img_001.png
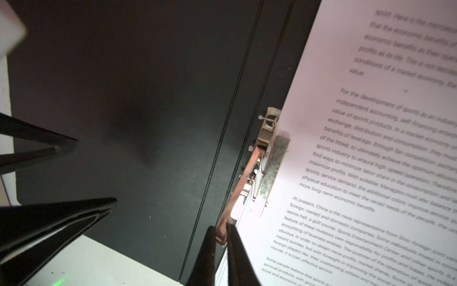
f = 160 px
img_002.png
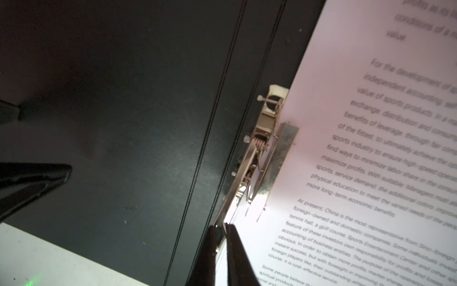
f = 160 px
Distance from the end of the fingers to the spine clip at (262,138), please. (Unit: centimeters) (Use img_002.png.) Roughly 6.0 centimeters
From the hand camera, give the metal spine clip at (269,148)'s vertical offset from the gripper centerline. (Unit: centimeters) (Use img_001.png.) 2.5 centimeters up
